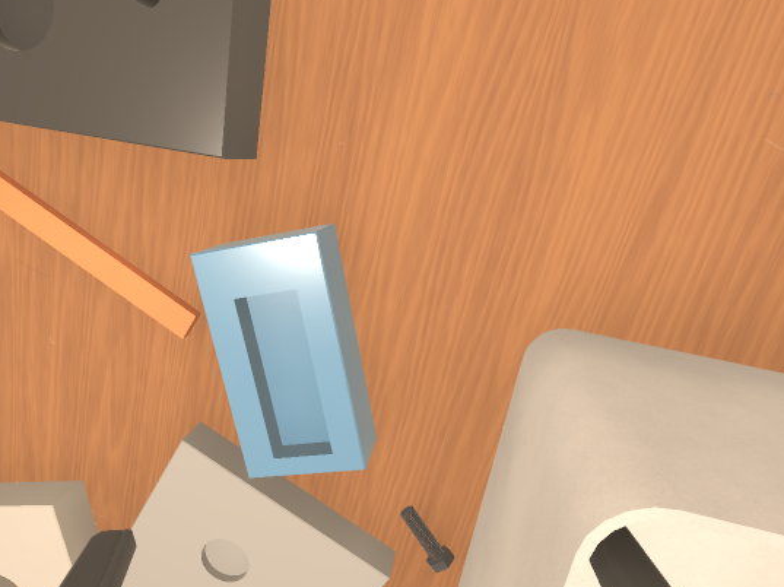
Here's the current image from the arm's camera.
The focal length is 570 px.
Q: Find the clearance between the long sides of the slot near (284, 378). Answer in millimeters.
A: Approx. 21 mm
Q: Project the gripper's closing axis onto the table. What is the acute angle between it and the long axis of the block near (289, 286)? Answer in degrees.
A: Approx. 81 degrees
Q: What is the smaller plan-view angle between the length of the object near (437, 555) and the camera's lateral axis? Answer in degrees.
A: Approx. 56 degrees
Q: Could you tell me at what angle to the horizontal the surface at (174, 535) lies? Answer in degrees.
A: Approx. 0 degrees
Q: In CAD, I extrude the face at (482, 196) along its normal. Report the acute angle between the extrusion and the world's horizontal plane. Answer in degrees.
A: Approx. 90 degrees
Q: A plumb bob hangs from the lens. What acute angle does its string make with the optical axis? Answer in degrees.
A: Approx. 15 degrees
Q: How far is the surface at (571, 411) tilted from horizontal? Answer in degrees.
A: Approx. 90 degrees
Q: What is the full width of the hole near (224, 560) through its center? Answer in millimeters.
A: Approx. 20 mm
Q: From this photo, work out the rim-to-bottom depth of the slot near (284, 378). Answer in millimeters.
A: Approx. 10 mm
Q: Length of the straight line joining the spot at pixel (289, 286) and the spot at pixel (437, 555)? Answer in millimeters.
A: Approx. 116 mm
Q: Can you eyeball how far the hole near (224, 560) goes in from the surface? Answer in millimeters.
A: Approx. 4 mm
